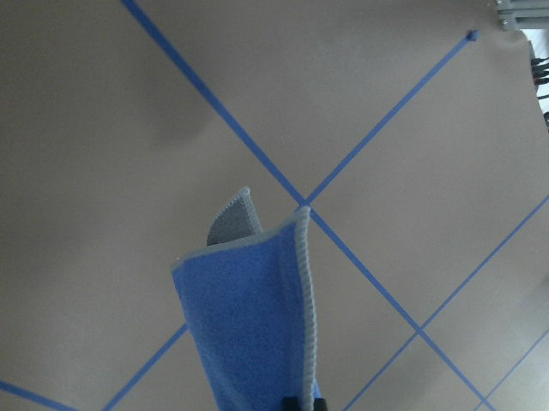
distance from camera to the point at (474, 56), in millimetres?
564 mm
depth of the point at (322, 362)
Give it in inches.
26 in
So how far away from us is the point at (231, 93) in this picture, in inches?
17 in
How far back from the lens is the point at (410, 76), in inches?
21 in
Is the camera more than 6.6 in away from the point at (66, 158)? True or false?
True
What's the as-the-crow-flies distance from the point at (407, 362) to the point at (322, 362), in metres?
0.21 m
